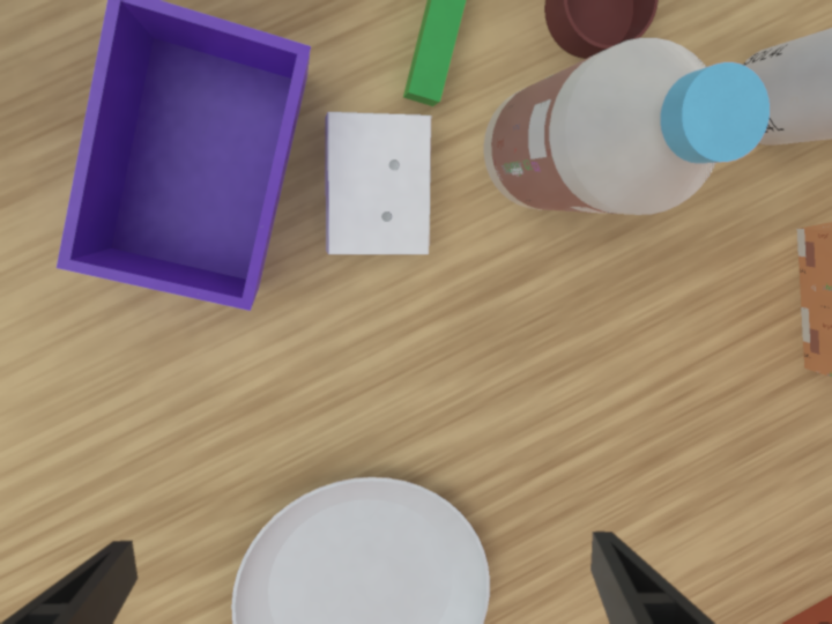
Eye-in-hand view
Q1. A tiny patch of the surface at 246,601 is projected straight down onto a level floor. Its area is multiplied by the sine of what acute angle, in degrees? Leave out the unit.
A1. 52

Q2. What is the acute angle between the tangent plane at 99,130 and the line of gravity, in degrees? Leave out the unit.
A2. 1

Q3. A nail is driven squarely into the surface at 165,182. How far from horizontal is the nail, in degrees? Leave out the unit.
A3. 90

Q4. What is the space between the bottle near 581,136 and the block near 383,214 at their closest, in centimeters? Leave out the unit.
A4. 3.4

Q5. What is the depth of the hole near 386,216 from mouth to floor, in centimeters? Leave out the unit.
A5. 0.4

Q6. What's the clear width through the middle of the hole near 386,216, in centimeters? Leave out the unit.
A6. 0.5

